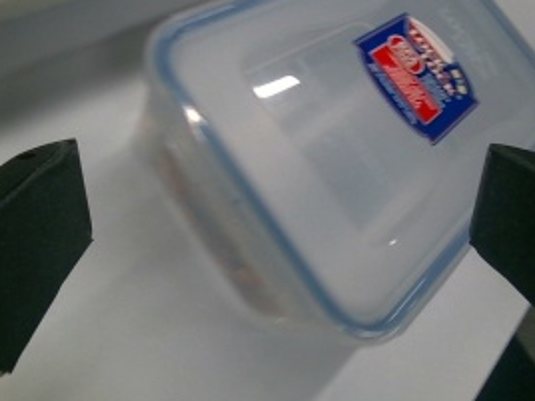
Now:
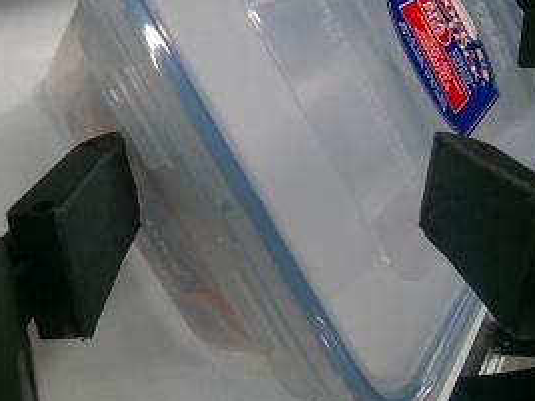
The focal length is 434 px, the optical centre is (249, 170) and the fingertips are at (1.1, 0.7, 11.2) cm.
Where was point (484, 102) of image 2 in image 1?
[459, 111]
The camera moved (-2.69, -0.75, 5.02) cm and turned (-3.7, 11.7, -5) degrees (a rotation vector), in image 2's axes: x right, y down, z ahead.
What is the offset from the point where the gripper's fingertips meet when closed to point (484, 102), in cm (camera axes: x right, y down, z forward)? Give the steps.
Match in image 1: (459, 111)
Lens distortion: small
With the camera's turn undone = (459, 111) rotated by (3.7, -11.7, 5) degrees = (365, 101)
Parallax in x = 365 - 484 = -119 px
Pixels from centre = 365 - 249 = 116 px
Depth = (focal length × move right - pixels from centre × move ahead) / parallax = (434 × (-2.69) - 116 × 5.02) / (-119) = (-1167.46 - 582.32) / (-119) = -1749.78 / (-119) = 14.7 cm
Right of the camera = (x - centre x) × depth / focal length = (484 - 249) × 14.7 / 434 = 8.0 cm
Down from the camera = (y - centre y) × depth / focal length = (102 - 170) × 14.7 / 434 = -2.3 cm
Offset = (right, down, depth) - fingertips = (8.0, -2.3, 14.7) - (1.1, 0.7, 11.2) = (6.9, -3.0, 3.5) cm
Would closing now pinch that exact spot? no
